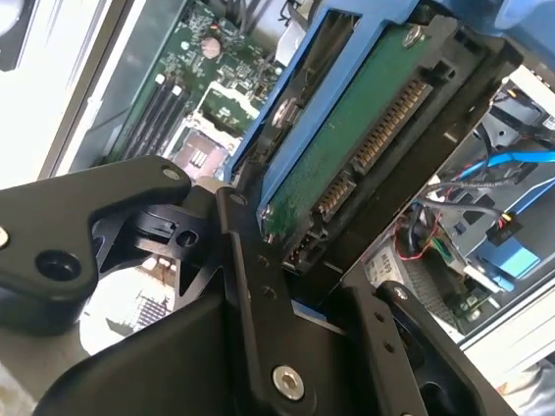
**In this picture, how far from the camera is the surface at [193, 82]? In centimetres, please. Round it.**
Roughly 43 centimetres

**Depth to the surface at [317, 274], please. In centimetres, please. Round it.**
Roughly 11 centimetres

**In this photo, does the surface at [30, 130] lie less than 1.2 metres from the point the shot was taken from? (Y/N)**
Y

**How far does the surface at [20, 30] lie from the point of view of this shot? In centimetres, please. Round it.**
Roughly 43 centimetres

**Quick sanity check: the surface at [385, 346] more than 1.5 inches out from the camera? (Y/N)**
Y

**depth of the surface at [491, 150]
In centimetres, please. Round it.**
Roughly 36 centimetres

